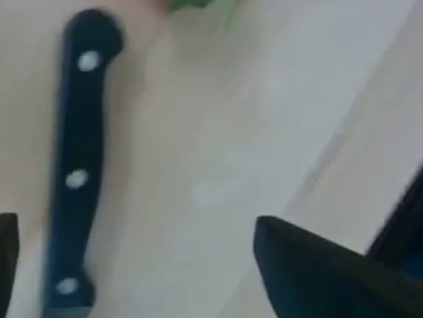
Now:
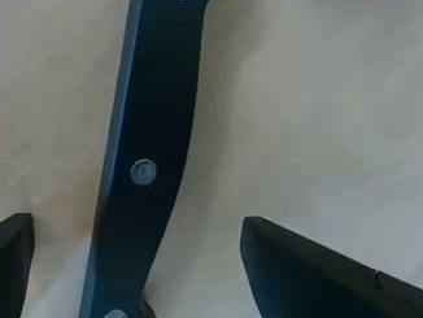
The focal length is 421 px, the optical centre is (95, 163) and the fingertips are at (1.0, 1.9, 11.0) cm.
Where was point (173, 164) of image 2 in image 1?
[94, 172]
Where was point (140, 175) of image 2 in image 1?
[74, 182]
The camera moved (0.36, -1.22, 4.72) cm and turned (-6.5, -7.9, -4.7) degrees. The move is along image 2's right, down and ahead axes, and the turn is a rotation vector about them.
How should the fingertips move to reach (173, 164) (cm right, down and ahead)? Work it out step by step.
In image 1: (94, 172)
Lens distortion: small
With the camera's turn undone = (94, 172) rotated by (6.5, 7.9, 4.7) degrees = (154, 126)
Disparity in y = 126 - 164 = -38 px
Pixels from centre = 126 - 163 = -37 px
Depth = (focal length · move down - pixels from centre · move ahead) / disparity = (421 · (-1.22) - (-37) · 4.72) / (-38) = (-513.62 - (-174.64)) / (-38) = -338.98 / (-38) = 8.9 cm
Right of the camera = (x - centre x) · depth / focal length = (173 - 95) · 8.9 / 421 = 1.6 cm
Down from the camera = (y - centre y) · depth / focal length = (164 - 163) · 8.9 / 421 = 0.0 cm
From the fingertips = (right, down, depth) - fingertips = (1.6, 0.0, 8.9) - (1.0, 1.9, 11.0) = (0.6, -1.9, -2.1) cm
Would the fingertips close on that exact spot? no
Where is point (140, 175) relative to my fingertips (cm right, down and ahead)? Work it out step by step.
In image 1: (74, 182)
Lens distortion: small
With the camera's turn undone = (74, 182) rotated by (6.5, 7.9, 4.7) degrees = (133, 135)
Disparity in y = 135 - 175 = -40 px
Pixels from centre = 135 - 163 = -28 px
Depth = (focal length · move down - pixels from centre · move ahead) / disparity = (421 · (-1.22) - (-28) · 4.72) / (-40) = (-513.62 - (-132.16)) / (-40) = -381.46 / (-40) = 9.5 cm
Right of the camera = (x - centre x) · depth / focal length = (140 - 95) · 9.5 / 421 = 1.0 cm
Down from the camera = (y - centre y) · depth / focal length = (175 - 163) · 9.5 / 421 = 0.3 cm
From the fingertips = (right, down, depth) - fingertips = (1.0, 0.3, 9.5) - (1.0, 1.9, 11.0) = (0.0, -1.6, -1.5) cm
Would the fingertips close on that exact spot? no
